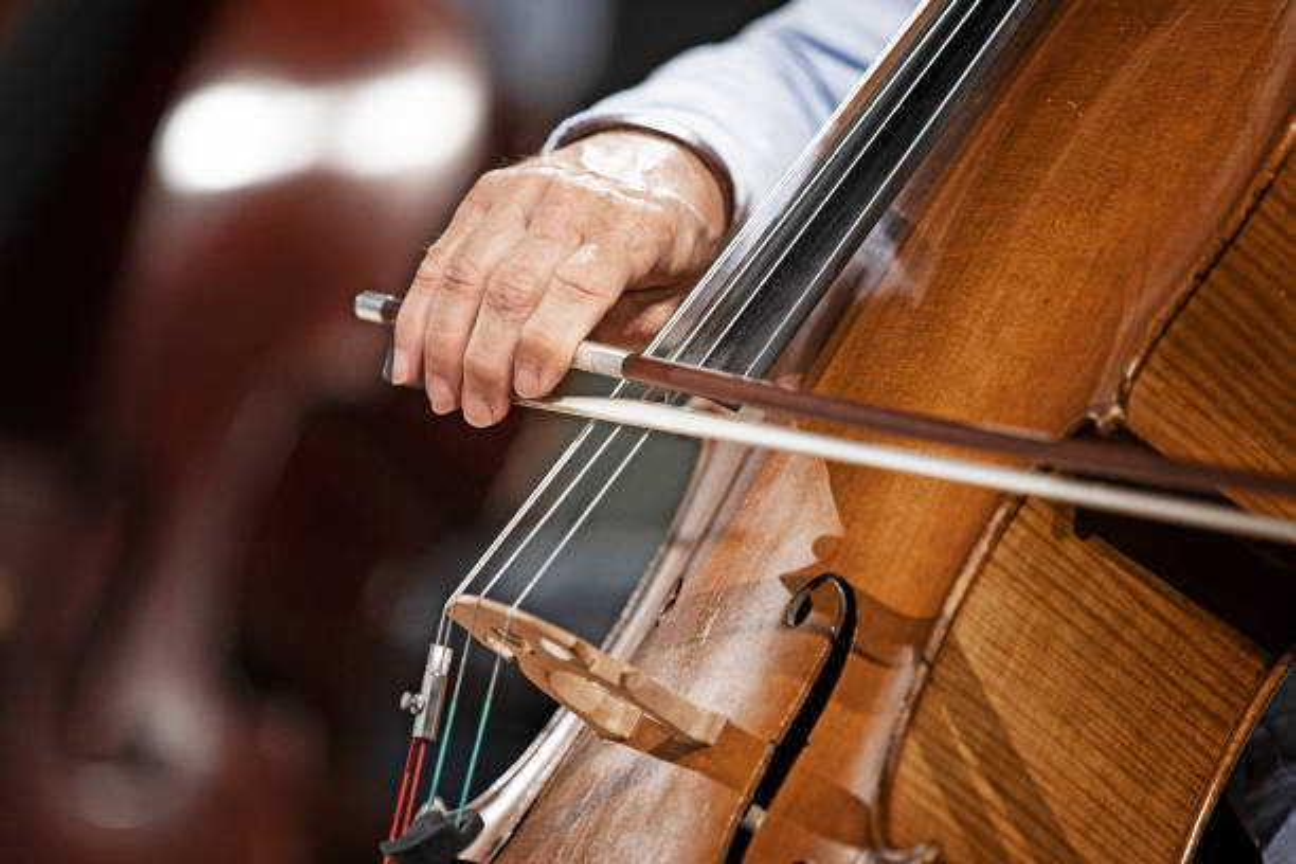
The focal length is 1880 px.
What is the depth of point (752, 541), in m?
0.733
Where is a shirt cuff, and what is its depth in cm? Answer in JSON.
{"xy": [657, 130], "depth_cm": 94.2}
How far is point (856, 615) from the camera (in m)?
0.681
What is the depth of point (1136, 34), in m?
0.770
